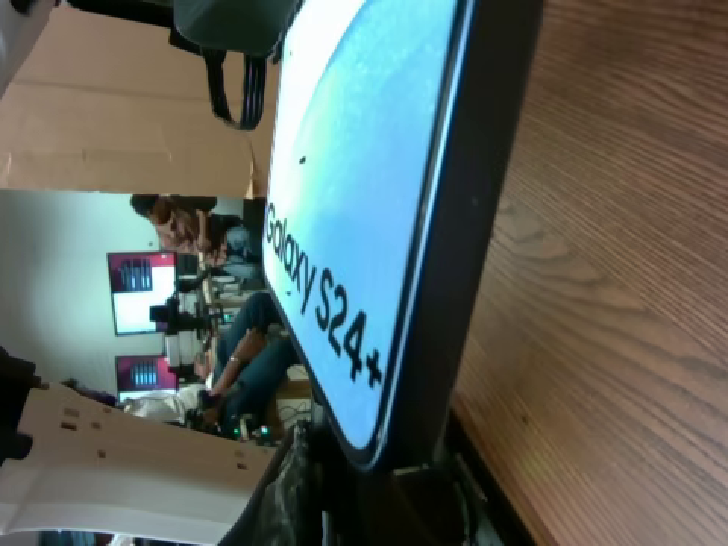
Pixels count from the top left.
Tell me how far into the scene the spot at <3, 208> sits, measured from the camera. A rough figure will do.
343 centimetres
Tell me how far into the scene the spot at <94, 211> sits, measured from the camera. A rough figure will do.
360 centimetres
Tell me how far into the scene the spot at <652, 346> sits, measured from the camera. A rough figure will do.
27 centimetres
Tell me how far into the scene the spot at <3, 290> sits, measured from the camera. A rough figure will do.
357 centimetres
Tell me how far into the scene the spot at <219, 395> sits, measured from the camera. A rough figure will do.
179 centimetres
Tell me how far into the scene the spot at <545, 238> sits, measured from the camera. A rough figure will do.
34 centimetres
